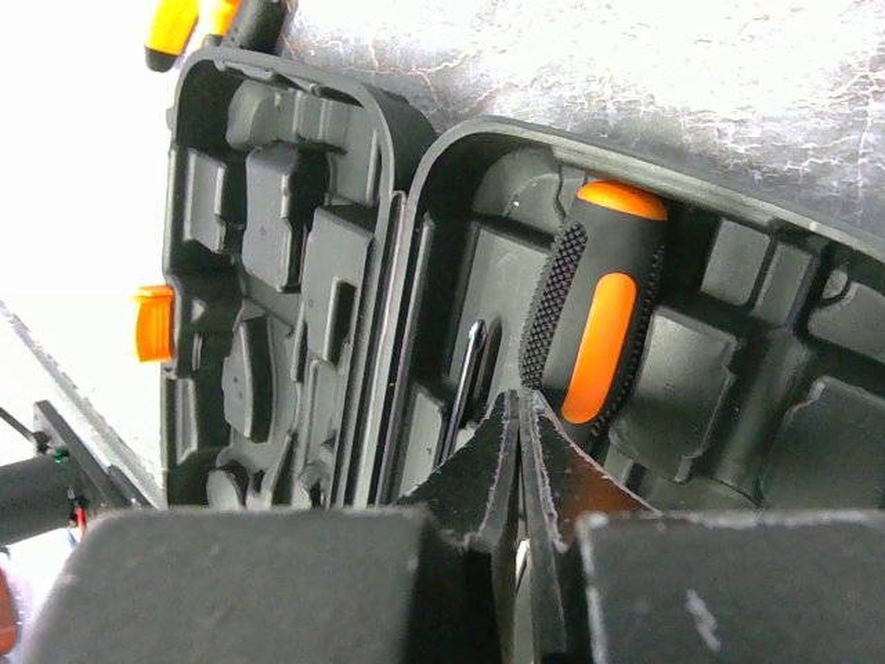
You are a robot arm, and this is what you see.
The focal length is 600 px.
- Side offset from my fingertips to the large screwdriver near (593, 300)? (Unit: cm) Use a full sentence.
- To line the gripper up with the large screwdriver near (593, 300), it needs to move 1.7 cm right.
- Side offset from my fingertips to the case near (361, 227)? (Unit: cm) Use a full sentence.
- To line the gripper up with the case near (361, 227), it needs to move 5.4 cm left.
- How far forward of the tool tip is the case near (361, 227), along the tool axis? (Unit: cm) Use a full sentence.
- Along the tool axis, the case near (361, 227) sits beyond the tool tip by 7.2 cm.
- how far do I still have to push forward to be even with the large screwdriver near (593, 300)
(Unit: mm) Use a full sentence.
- The fingertips would draw level with the large screwdriver near (593, 300) after a forward move of 15 mm.
